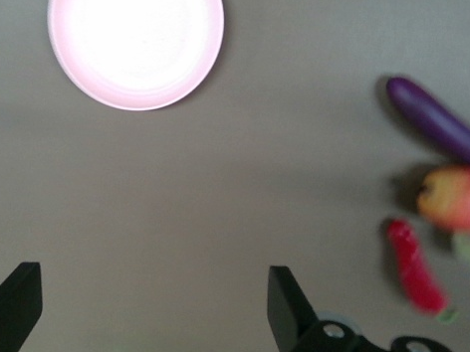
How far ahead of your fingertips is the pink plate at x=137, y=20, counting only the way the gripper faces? 0.304 metres
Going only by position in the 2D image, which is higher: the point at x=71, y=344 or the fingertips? the fingertips
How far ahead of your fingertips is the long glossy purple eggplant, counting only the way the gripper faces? 0.265 metres
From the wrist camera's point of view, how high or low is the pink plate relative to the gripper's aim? 0.178 metres up
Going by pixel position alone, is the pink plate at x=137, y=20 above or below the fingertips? above
